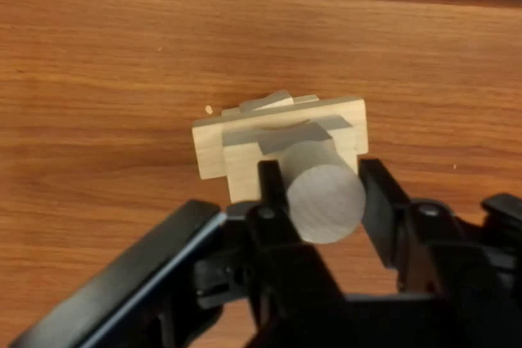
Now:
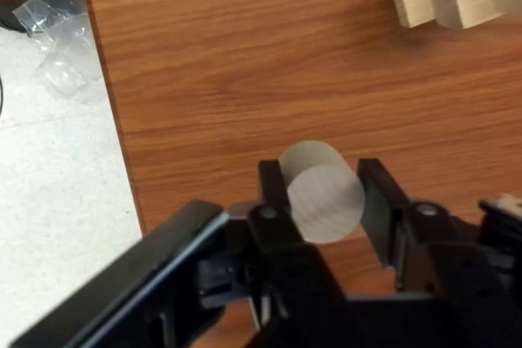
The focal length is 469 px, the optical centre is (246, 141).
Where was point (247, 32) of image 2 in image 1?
[68, 129]
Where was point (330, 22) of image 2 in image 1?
[155, 136]
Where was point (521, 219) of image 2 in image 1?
on the gripper
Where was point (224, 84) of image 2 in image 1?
[36, 175]
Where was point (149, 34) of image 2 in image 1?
out of view
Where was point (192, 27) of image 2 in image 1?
[9, 112]
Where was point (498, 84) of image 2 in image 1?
hidden
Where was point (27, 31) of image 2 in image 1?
out of view
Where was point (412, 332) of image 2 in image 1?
on the gripper
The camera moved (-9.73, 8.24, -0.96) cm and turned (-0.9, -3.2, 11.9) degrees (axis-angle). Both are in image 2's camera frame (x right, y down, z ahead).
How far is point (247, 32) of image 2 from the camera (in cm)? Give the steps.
In image 1: (68, 129)
Lens distortion: small
Corrected for the turn = (68, 129) rotated by (0.9, 3.2, -11.9) degrees = (98, 156)
Shift in x = 98 - 247 = -149 px
Pixels from centre = 98 - 246 = -148 px
Depth = (focal length · move right - pixels from centre · move ahead) / shift = (469 · (-9.73) - (-148) · (-0.96)) / (-149) = (-4563.37 - 142.08) / (-149) = -4705.45 / (-149) = 31.6 cm
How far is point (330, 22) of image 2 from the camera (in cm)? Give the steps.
In image 1: (155, 136)
Lens distortion: small
Corrected for the turn = (155, 136) rotated by (0.9, 3.2, -11.9) degrees = (182, 145)
Shift in x = 182 - 330 = -148 px
Pixels from centre = 182 - 246 = -64 px
Depth = (focal length · move right - pixels from centre · move ahead) / shift = (469 · (-9.73) - (-64) · (-0.96)) / (-148) = (-4563.37 - 61.44) / (-148) = -4624.81 / (-148) = 31.2 cm
